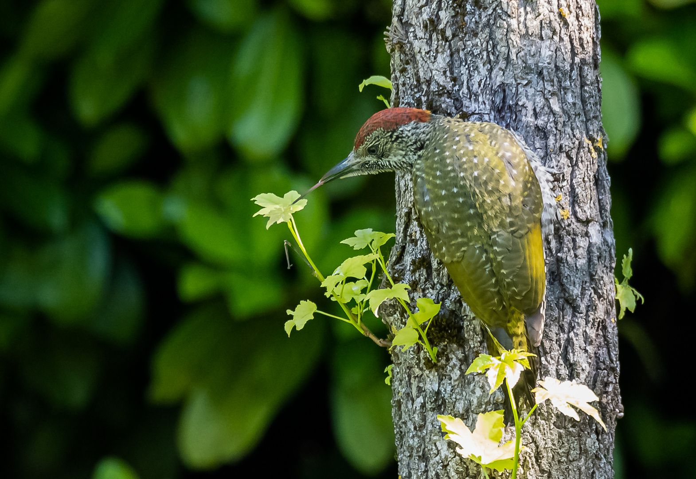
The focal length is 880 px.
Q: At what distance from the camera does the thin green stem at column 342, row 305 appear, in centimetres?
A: Roughly 67.0 cm.
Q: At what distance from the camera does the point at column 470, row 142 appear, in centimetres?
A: Roughly 62.7 cm.
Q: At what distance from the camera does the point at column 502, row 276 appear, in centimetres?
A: Roughly 61.3 cm.
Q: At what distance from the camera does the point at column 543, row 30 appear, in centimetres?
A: Roughly 67.7 cm.
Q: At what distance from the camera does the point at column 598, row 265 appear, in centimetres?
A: Roughly 68.6 cm.
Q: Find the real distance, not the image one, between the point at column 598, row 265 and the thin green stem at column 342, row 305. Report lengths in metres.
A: Straight line: 0.204 m.
